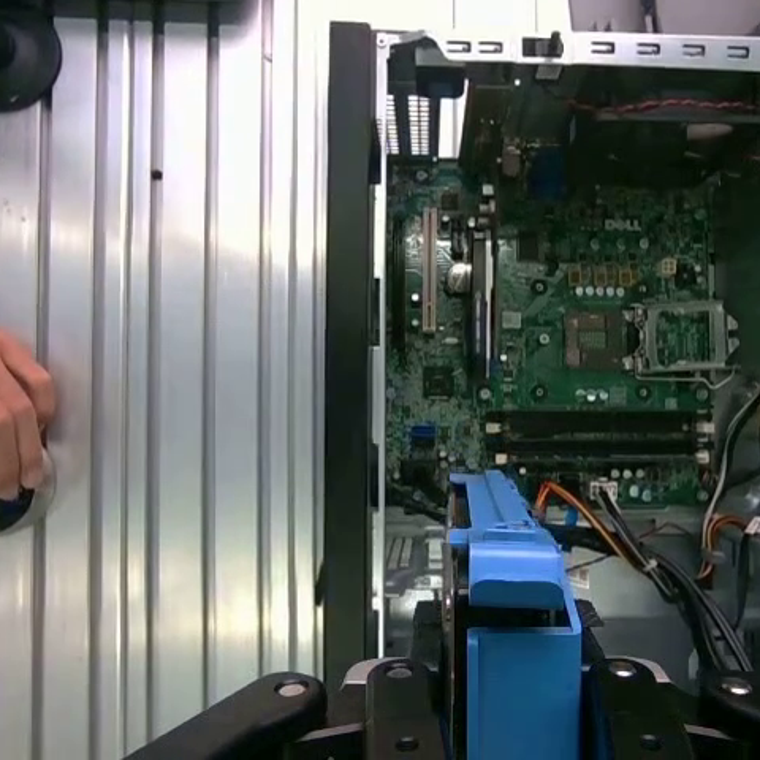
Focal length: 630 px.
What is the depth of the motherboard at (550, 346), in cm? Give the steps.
Actual size ~ 20.4 cm
Edge pixels: (539, 483), (562, 199)
Size in the image = sqrt((562 - 539)**2 + (483 - 199)**2) = 285 px
Distance = focal length * actual size / size in the image = 630 * 20.4 / 285 = 45.1 cm
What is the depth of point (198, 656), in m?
0.442
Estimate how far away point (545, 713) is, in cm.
11.4
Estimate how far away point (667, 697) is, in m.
0.102
